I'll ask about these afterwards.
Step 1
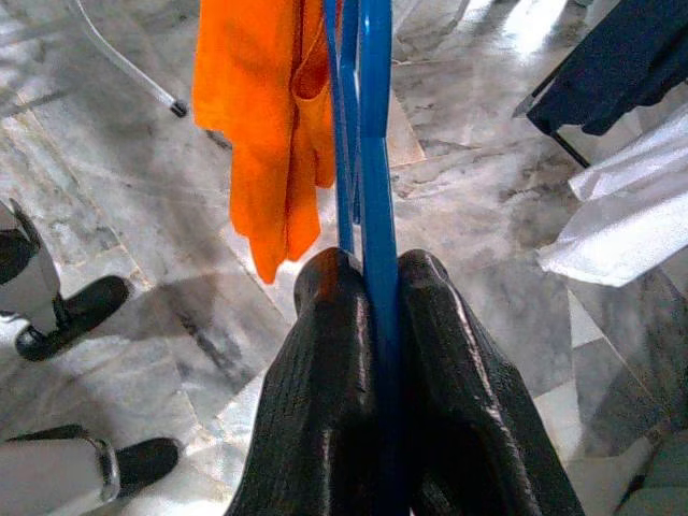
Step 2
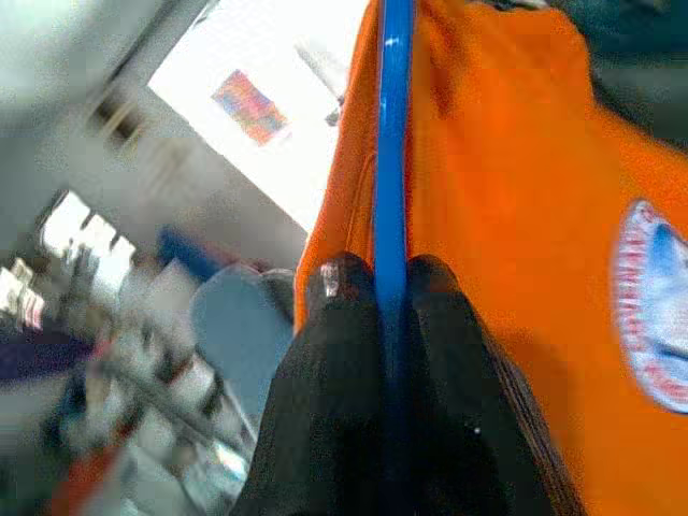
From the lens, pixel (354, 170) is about 11.2cm away.
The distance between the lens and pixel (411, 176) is 11.8cm.
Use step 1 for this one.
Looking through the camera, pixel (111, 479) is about 41.0cm away.
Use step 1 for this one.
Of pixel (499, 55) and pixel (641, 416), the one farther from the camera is pixel (499, 55).
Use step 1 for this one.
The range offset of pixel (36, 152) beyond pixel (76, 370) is 11.0cm.
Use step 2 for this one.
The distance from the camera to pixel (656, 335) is 16.4cm.
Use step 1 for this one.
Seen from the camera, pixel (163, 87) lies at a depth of 92.6cm.
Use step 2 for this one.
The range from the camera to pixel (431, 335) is 6.8cm.
